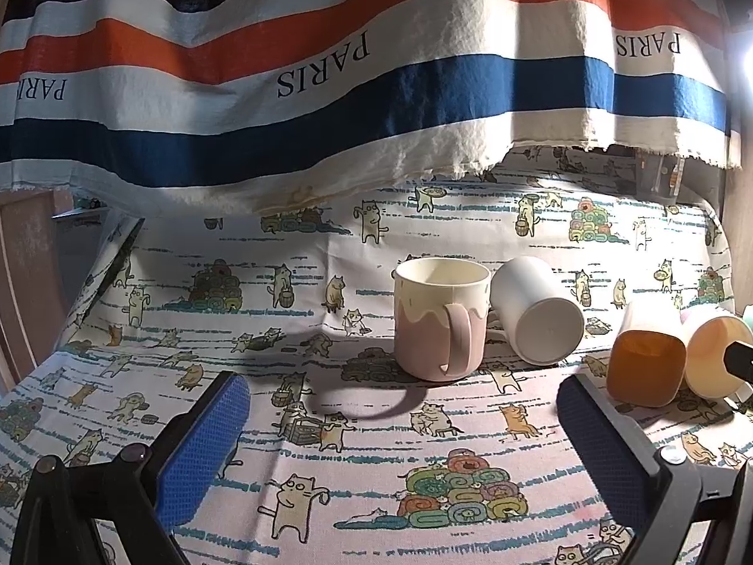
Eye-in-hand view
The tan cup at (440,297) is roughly 7.5 centimetres across.
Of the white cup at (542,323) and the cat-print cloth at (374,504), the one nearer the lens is the cat-print cloth.
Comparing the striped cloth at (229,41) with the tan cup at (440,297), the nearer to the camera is the tan cup.
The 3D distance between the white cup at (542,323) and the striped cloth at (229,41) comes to 46.3 centimetres.
